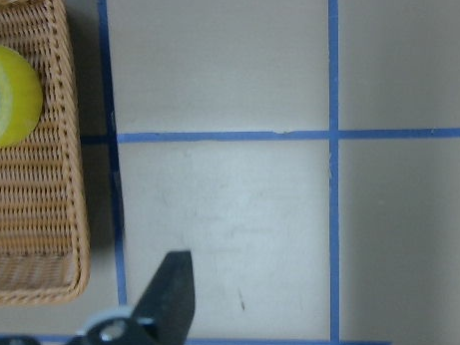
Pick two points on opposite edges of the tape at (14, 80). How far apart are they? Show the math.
True span ≈ 9.7 cm
Opposite edges: (6, 48), (6, 146)
Apparent span = 146 − 48 = 98 px
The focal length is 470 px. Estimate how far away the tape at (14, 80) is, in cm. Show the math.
Distance from the camera = focal length × true span ÷ apparent span = 470 × 9.7 ÷ 98 = 46.5 cm
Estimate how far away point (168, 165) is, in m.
0.501
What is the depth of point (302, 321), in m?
0.516
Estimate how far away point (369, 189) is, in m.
0.491
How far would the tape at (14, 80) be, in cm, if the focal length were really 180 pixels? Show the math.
Distance from the camera = focal length × true span ÷ apparent span = 180 × 9.7 ÷ 98 = 17.8 cm
